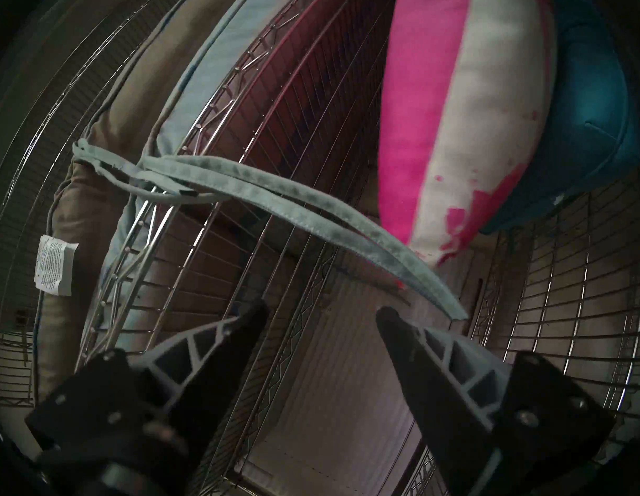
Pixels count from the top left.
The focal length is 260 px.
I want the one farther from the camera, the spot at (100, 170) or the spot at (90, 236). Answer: The spot at (90, 236).
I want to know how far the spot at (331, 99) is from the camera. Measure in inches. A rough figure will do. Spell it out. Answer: Fourteen inches.
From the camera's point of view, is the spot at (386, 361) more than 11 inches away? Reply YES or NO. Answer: YES.
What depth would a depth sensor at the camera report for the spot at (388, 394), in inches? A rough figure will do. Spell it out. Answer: Twenty-five inches.
